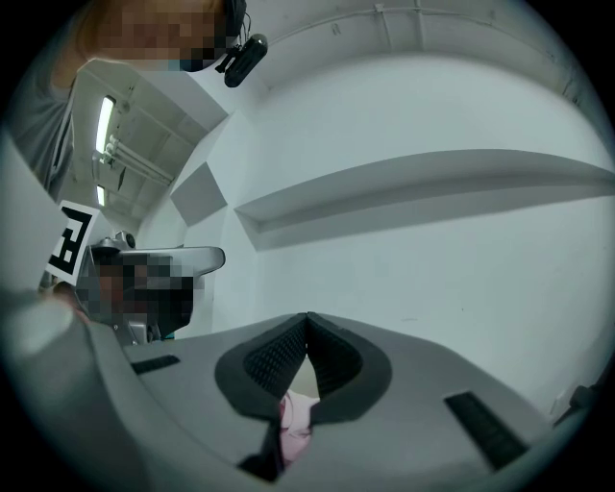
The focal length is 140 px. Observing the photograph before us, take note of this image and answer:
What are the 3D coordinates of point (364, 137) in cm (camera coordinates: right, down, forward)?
(18.7, -35.0, 39.0)

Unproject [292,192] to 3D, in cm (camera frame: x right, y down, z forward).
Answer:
(-5.0, -18.4, 48.5)

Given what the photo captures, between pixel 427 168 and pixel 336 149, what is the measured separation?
0.299 meters

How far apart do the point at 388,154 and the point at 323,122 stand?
33.9 cm

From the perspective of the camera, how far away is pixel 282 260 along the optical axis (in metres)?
0.584

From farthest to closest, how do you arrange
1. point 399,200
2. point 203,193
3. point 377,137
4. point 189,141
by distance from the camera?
point 189,141 > point 203,193 > point 399,200 > point 377,137

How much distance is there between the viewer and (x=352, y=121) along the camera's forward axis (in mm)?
434

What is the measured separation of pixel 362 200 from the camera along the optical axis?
50.5cm

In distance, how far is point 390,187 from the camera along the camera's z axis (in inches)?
17.89

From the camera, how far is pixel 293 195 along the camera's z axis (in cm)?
50.0

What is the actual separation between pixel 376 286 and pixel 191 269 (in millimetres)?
452

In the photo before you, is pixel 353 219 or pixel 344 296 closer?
pixel 344 296

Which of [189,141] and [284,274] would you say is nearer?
[284,274]

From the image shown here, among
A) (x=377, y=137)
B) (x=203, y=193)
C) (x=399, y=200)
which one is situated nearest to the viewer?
(x=377, y=137)

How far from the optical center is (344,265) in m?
0.474

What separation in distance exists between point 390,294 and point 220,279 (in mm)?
561

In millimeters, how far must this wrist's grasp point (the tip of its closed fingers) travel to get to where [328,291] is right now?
388

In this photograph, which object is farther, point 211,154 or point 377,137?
point 211,154

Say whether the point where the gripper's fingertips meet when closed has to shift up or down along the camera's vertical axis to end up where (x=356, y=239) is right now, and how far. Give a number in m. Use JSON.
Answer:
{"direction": "up", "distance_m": 0.073}

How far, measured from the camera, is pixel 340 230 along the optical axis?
1.682ft

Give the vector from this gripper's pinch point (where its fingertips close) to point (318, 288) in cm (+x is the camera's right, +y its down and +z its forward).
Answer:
(4.6, 9.6, 38.4)

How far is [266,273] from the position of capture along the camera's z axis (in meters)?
0.598

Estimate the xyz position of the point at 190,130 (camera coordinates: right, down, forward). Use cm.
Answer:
(-154.7, -153.7, 130.4)

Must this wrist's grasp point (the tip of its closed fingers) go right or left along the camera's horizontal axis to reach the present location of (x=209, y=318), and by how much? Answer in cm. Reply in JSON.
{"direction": "left", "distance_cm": 32.1}

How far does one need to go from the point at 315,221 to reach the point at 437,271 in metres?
0.454

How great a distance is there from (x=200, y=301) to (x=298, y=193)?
53.9 cm

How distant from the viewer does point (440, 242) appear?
1.178ft
